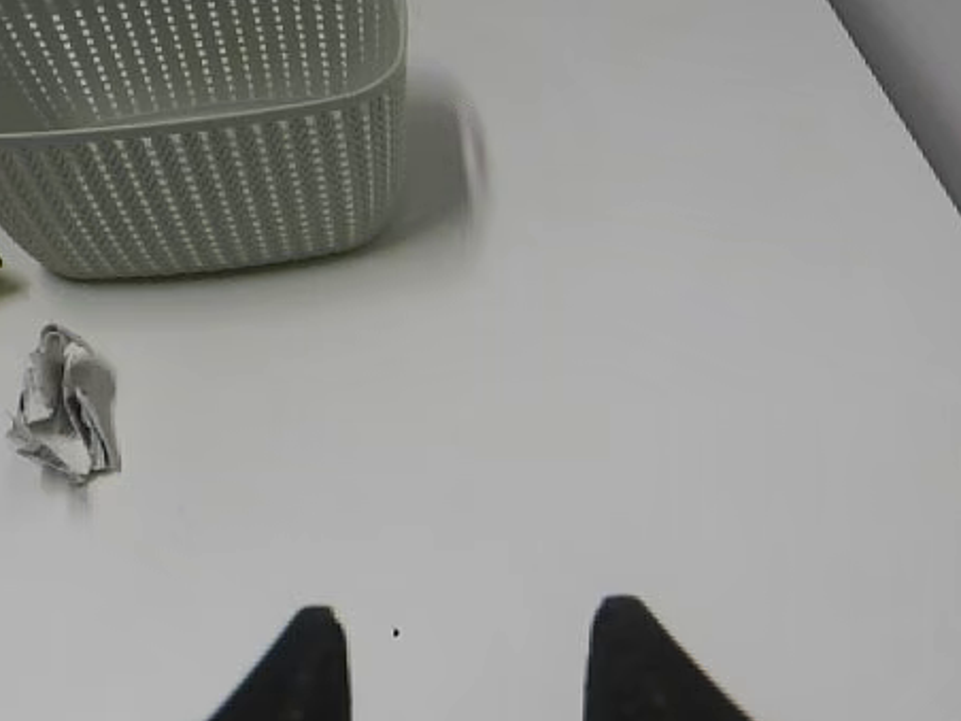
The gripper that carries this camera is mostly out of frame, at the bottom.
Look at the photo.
Prompt: Give me the range from the camera to the basket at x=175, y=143. Answer in a sentence.
Response: The estimated depth of the basket from the camera is 0.422 meters.

Prompt: up/down in my cam frame to face the basket
Answer in a sentence.
Response: From the wrist cam's viewpoint, getting the tool on the basket means going up.

Prompt: How far is the waste paper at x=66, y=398 in front of your fingers, counting only the direction they point? Answer in a sentence.
Response: The remaining forward travel before the fingers are even with the waste paper is 0.309 meters.

